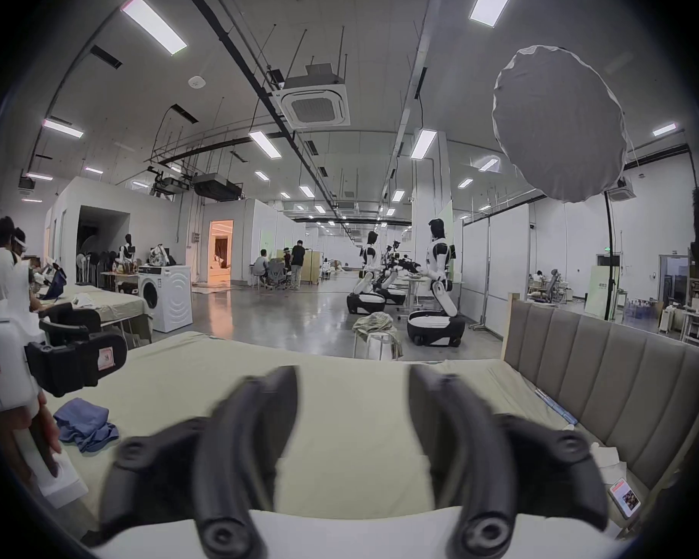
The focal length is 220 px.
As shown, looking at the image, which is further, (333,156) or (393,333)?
(333,156)

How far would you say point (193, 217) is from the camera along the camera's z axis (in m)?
6.408

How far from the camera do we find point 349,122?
9.832 feet

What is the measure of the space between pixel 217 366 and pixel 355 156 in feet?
27.136

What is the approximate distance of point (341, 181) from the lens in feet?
29.560

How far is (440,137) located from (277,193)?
686.3 cm

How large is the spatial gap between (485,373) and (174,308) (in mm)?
3241

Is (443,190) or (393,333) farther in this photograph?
(443,190)

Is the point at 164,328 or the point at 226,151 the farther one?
the point at 226,151

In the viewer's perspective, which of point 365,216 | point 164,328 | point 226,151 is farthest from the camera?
point 365,216

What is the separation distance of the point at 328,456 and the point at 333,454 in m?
0.016

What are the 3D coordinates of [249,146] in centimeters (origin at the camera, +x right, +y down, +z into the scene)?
(-372.0, -492.3, 653.9)

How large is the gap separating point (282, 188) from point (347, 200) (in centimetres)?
294.8

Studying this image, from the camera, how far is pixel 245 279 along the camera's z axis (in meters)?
7.103

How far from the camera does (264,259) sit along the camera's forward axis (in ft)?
21.658

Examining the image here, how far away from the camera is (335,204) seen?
8.867 m

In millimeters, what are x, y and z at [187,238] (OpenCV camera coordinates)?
(-5726, -1450, 6226)

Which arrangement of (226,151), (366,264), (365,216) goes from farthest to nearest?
(365,216) > (226,151) > (366,264)

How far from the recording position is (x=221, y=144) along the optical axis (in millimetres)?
3970

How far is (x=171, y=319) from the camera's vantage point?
2151mm

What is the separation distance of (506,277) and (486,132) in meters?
5.348

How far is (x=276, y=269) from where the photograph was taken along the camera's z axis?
6.641m

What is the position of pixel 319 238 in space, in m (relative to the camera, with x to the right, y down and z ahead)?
(-1.202, -1.648, 8.497)
